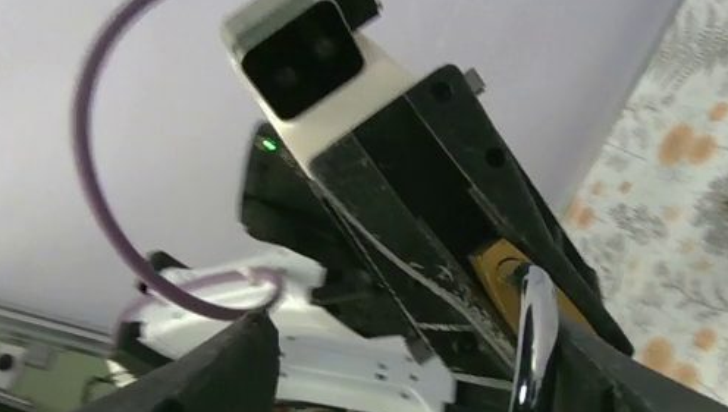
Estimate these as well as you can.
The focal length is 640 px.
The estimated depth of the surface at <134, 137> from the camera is 78.0 centimetres.
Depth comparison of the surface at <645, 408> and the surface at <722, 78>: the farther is the surface at <722, 78>.
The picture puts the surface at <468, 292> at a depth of 19.5 centimetres.
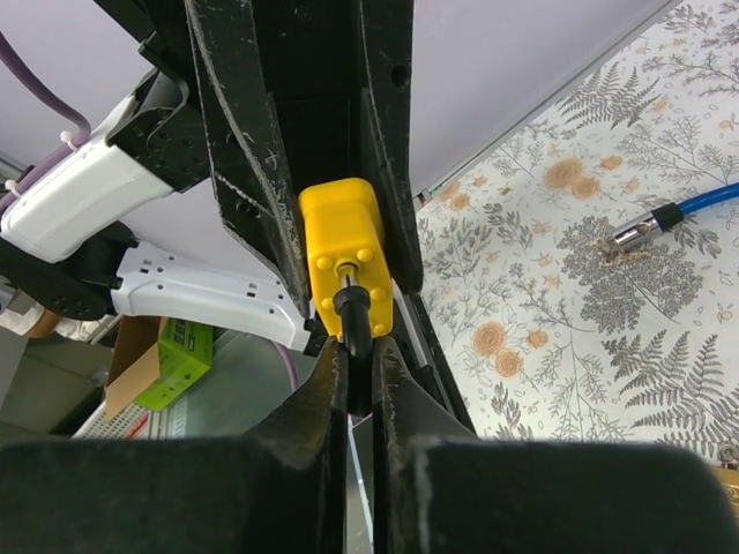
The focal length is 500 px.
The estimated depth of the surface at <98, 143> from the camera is 33.0 centimetres.
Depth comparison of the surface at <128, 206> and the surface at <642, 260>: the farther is the surface at <642, 260>.
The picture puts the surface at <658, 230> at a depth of 47.2 centimetres.
